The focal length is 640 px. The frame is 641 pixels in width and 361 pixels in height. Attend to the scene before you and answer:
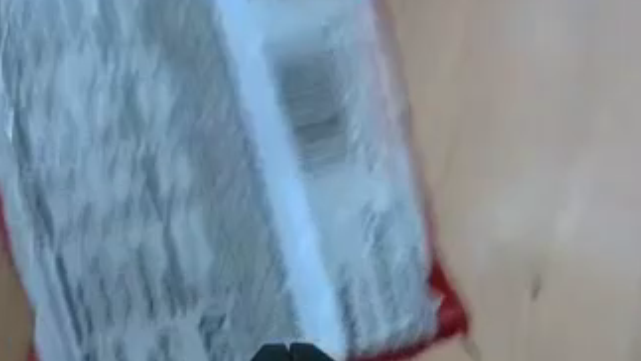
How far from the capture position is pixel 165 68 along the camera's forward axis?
134 millimetres

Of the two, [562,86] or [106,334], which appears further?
[562,86]

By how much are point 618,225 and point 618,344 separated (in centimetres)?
4.3

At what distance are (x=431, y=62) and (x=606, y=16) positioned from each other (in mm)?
79

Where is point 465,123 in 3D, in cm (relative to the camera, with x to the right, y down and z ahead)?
(4.5, -1.7, 21.8)

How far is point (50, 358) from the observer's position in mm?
127

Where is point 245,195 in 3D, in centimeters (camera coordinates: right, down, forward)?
(-1.7, 0.3, 14.0)

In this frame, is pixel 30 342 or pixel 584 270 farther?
pixel 584 270

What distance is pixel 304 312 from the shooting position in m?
0.147

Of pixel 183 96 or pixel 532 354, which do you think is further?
pixel 532 354

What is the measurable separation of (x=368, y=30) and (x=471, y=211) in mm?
82

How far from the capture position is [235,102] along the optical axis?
0.459 ft

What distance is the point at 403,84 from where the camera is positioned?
0.207 m

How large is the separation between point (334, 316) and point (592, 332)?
0.130m

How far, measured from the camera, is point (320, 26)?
15.1 cm

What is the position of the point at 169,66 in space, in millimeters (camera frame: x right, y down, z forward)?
(-32, -24, 135)

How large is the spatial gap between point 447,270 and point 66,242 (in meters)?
0.124

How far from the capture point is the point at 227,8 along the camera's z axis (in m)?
0.141

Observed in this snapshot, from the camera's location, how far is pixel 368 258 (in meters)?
0.155

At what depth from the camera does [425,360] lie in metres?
0.203

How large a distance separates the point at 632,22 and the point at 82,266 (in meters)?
0.219
